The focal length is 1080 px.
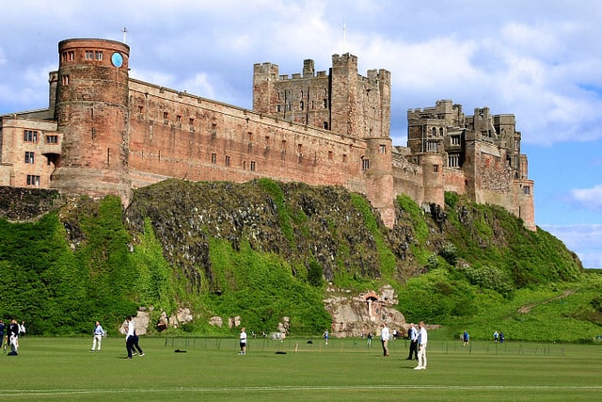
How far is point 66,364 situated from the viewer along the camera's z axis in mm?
44375

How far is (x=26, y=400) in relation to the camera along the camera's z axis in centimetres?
3006

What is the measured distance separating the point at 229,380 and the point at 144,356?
1600 cm

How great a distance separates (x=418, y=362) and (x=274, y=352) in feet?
45.6

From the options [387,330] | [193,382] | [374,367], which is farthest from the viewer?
[387,330]

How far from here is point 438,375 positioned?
42.2m

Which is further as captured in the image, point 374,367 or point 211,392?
point 374,367

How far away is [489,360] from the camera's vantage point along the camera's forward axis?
5731 centimetres

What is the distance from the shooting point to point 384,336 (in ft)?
187

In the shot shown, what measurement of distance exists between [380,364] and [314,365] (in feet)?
11.8

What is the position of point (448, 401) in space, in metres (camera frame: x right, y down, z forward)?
(4.31, 5.87, 31.55)

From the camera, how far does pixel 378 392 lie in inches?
1335

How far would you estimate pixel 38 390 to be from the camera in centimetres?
3288

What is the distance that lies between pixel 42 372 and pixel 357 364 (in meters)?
15.1

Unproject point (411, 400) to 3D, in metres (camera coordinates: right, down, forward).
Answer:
(3.22, 5.82, 31.44)

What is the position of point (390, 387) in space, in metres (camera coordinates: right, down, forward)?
(2.98, 6.18, 35.75)

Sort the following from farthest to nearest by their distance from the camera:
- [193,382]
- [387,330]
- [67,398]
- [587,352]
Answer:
1. [587,352]
2. [387,330]
3. [193,382]
4. [67,398]

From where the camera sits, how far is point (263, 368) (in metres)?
44.5

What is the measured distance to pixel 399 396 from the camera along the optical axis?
1281 inches

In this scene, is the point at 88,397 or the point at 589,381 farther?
the point at 589,381

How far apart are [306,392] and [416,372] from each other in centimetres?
1110

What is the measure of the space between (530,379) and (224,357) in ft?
61.3
